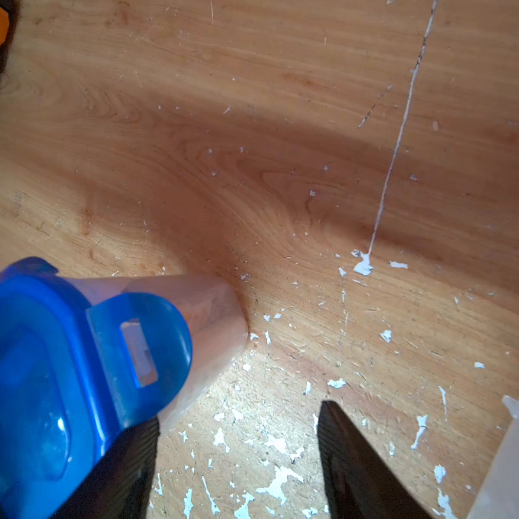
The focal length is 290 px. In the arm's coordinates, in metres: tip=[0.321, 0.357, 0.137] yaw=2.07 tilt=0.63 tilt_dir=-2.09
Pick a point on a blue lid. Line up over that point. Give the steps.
Blue lid: pixel (37, 375)
Spot straight below the gripper: (301, 340)
Offset right in the picture ≈ -0.065 m
Offset up in the picture ≈ 0.012 m, after correcting for the viewing angle (in raw pixels, the point is below the landing spot)
Picture right, in the arm's axes = (cos(yaw), sin(yaw)) = (cos(2.07), sin(2.07)) = (-0.479, 0.878)
Picture up, in the arm's axes = (-sin(yaw), cos(yaw)) = (-0.878, -0.479)
Move = offset right × picture right + offset up × picture up = -0.065 × (-0.479, 0.878) + 0.012 × (-0.878, -0.479) = (0.021, -0.063) m
Target = tip + move = (0.321, 0.357) + (0.021, -0.063) = (0.342, 0.294) m
Length of the move = √(0.021² + (-0.063)²) = 0.066 m
Lined up to begin with (within 0.02 m)? 0.066 ≥ 0.02, so no
